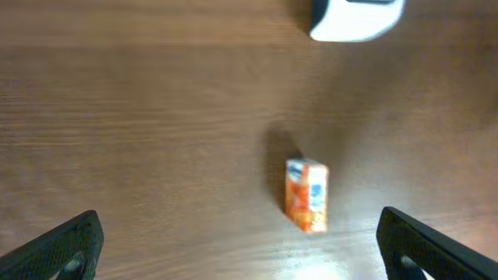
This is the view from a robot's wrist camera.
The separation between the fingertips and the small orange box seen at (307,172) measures 228 mm.
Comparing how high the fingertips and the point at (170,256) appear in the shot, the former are higher.
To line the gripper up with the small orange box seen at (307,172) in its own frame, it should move 73 mm to the right and 111 mm down.
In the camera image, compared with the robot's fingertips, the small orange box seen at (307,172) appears higher.
